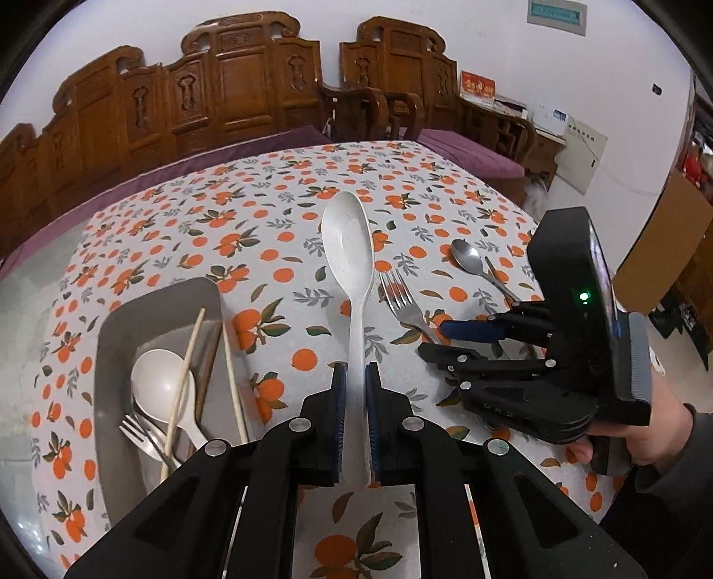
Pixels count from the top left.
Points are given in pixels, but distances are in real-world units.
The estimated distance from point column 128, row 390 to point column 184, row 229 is 25.0 cm.
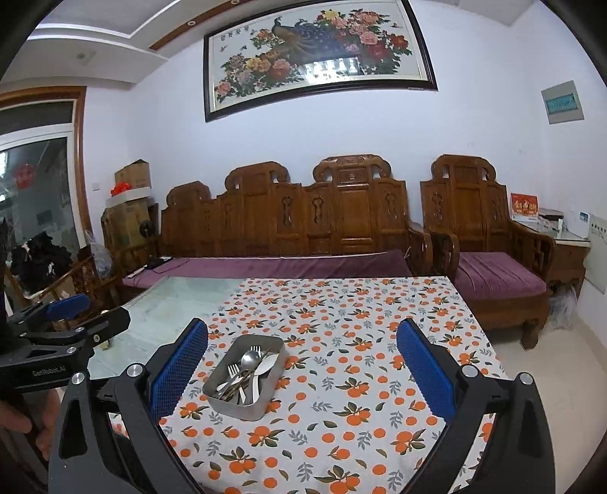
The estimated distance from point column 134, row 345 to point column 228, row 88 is 188.8 cm.
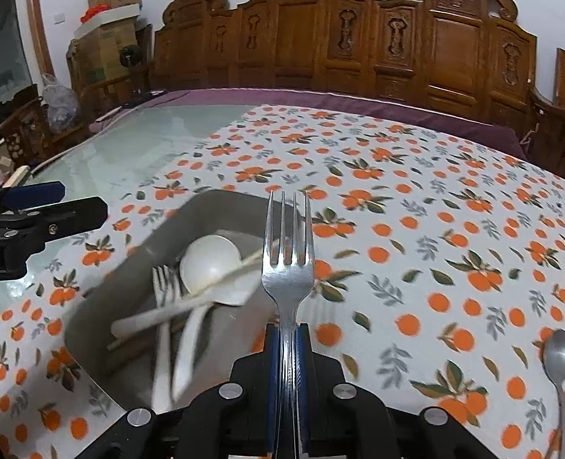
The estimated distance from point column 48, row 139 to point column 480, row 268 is 192.0 cm.
